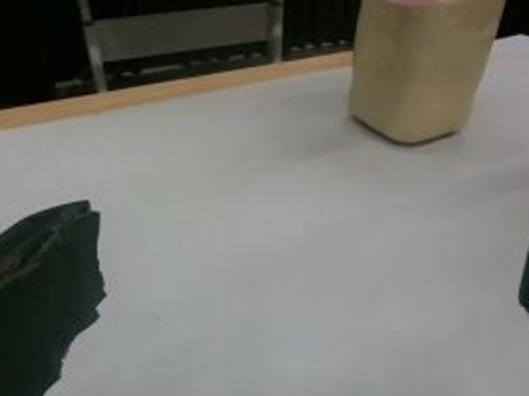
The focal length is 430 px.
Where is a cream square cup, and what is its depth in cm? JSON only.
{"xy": [423, 44], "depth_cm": 29.5}
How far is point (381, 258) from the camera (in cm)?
24.2
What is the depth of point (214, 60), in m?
2.022
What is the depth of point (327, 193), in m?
0.292
